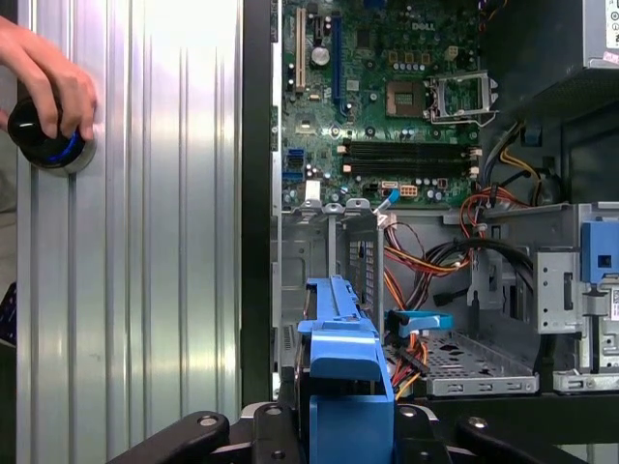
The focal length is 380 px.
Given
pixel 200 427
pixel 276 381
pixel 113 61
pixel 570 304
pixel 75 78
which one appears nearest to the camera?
pixel 200 427

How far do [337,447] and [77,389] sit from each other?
428mm

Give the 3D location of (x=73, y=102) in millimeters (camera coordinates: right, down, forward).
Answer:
(-229, -131, 367)

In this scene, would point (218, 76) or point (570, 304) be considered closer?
point (570, 304)

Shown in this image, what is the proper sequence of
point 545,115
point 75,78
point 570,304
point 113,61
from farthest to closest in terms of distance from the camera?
point 113,61 > point 545,115 > point 75,78 > point 570,304

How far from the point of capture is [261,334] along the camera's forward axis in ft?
0.844

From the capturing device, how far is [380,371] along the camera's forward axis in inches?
4.05

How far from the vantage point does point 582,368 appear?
287mm

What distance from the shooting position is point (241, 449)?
0.099 m

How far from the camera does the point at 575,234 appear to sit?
0.288 metres

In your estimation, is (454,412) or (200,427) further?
(454,412)

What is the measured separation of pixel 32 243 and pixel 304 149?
1.032 ft

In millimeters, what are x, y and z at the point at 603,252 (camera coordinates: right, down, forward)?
(216, 11, 278)

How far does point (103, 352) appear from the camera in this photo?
16.57 inches

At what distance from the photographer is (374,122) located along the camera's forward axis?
1.384 feet

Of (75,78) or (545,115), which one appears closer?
(75,78)

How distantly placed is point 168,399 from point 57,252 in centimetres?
20.4

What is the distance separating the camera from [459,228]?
439mm

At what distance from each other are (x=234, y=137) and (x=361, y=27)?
0.612ft

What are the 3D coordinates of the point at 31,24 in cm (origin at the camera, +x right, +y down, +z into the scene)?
(-30.8, -23.6, 42.0)

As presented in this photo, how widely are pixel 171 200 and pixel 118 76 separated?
151 millimetres

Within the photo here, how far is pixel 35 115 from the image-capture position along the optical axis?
367 mm

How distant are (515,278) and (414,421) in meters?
0.384
